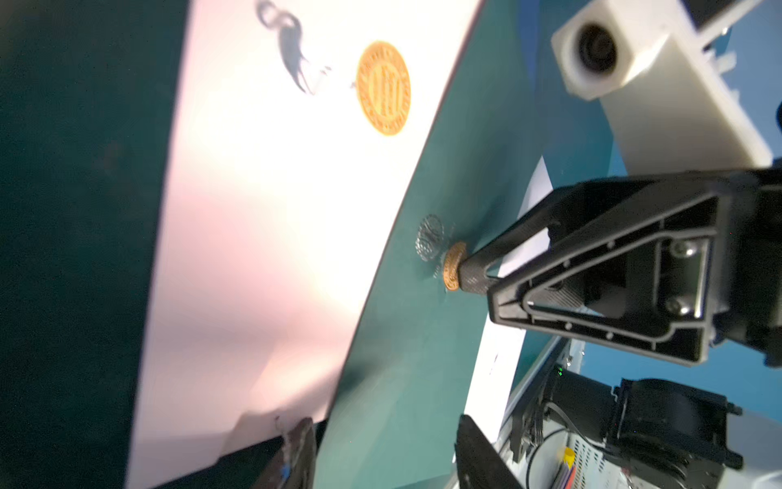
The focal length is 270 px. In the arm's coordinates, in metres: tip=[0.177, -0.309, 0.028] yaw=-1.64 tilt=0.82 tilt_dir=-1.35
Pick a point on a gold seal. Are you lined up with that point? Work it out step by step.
Gold seal: at (381, 77)
Spot straight below the gripper: (351, 394)
Error right in the picture ≈ 0.014 m
Error up in the picture ≈ 0.105 m
Picture right, in the arm's axes = (cos(yaw), sin(yaw)) = (cos(-1.64), sin(-1.64)) = (-0.069, -0.998)
Picture up, in the arm's axes = (-sin(yaw), cos(yaw)) = (0.998, -0.069)
Move = error right × picture right + error up × picture up = 0.014 × (-0.069, -0.998) + 0.105 × (0.998, -0.069) = (0.104, -0.021) m
New position = tip + move = (0.177, -0.309) + (0.104, -0.021) = (0.281, -0.330) m
Length of the move = √(0.104² + (-0.021)²) = 0.106 m
Lined up (within 0.02 m)? 0.106 ≥ 0.02, so no
